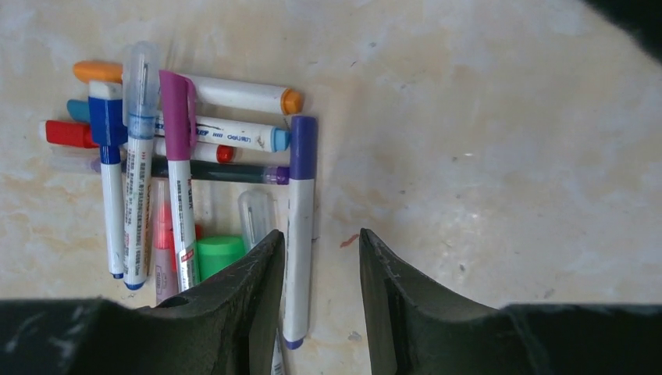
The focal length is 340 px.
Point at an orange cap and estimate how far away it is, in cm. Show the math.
Position in the image: (290, 98)
Edge pixels: (292, 89), (292, 114)
Apparent size = 114 − 89 = 25 px
Actual size ≈ 1.2 cm
Depth = focal length × actual size ÷ apparent size = 340 × 1.2 ÷ 25 = 16.3 cm
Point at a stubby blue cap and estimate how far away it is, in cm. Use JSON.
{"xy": [293, 345], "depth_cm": 18.0}
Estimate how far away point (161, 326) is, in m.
0.04
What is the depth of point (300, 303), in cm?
18.0
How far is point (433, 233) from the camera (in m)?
0.17
